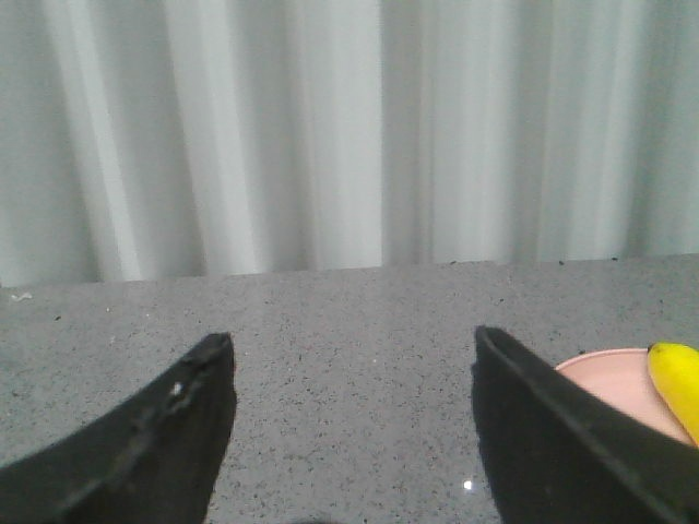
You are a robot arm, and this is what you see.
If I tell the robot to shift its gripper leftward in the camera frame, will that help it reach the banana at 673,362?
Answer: No
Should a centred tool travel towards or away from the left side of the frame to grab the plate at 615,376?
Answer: Away from
